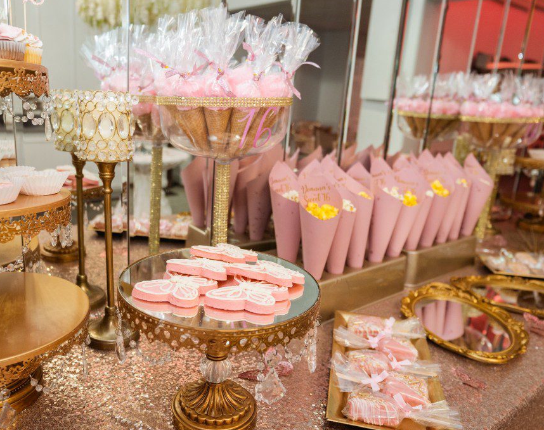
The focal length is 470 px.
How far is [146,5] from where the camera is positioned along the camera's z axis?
3.83ft

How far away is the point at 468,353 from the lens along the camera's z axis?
999mm

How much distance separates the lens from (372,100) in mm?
1731

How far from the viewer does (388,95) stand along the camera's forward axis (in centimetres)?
177

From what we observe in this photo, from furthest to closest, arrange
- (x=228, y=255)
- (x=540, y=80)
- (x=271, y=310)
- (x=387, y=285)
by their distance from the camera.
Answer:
(x=540, y=80) → (x=387, y=285) → (x=228, y=255) → (x=271, y=310)

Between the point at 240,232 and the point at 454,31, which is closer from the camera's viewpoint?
the point at 240,232

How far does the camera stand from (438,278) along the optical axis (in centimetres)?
148

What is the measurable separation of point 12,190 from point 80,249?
406mm

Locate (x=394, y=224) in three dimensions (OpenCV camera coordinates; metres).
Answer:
(0.33, 0.03, 1.25)

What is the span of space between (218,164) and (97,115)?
0.96 ft

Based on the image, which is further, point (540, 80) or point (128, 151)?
point (540, 80)

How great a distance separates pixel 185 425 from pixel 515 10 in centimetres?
261

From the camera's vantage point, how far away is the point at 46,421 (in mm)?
743

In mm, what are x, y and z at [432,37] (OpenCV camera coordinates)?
(704, -778, 2063)

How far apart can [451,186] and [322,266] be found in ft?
1.96

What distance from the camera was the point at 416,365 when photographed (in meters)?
0.88

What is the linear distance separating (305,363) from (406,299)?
15.7 inches

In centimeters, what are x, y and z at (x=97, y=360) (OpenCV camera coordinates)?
(-33, 28, 91)

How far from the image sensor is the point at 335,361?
88 centimetres

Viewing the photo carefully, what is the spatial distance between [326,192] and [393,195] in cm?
25

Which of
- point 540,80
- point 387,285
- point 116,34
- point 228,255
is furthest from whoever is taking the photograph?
point 540,80

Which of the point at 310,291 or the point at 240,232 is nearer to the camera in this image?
the point at 310,291

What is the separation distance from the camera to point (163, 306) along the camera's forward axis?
2.13ft
